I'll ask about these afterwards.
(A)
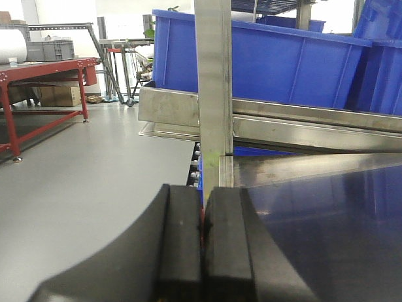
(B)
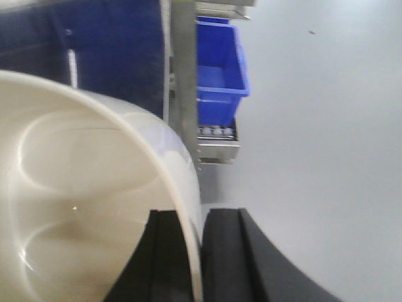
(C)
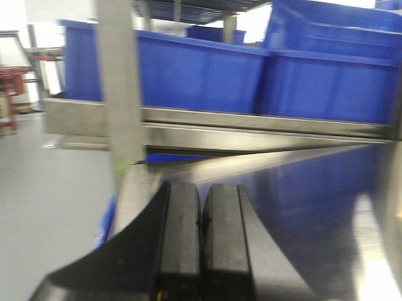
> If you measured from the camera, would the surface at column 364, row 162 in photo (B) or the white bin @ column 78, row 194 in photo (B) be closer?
The white bin @ column 78, row 194 in photo (B).
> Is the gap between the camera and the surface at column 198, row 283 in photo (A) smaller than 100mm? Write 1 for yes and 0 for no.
1
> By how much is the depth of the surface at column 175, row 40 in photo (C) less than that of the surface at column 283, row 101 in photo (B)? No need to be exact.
876mm.
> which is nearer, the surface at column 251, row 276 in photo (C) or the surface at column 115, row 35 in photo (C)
The surface at column 251, row 276 in photo (C).
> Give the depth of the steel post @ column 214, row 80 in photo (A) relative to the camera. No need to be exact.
Around 569mm.
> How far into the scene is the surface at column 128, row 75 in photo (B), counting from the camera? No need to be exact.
Around 506mm.
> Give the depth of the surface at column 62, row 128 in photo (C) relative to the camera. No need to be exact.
Around 584mm.
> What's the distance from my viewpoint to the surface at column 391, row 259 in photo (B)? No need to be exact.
Around 1155mm.
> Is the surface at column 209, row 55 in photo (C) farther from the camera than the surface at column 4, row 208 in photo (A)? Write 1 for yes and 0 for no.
0
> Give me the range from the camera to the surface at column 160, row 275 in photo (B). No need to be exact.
Around 85mm.
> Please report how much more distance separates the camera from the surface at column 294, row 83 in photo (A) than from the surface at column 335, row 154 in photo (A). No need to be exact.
Around 118mm.
